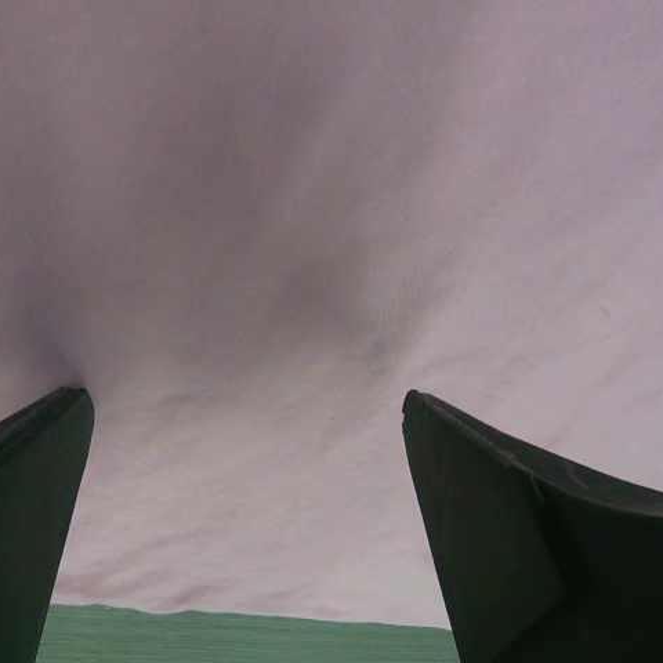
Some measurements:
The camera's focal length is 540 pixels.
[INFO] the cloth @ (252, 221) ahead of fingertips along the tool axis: 1.2 in
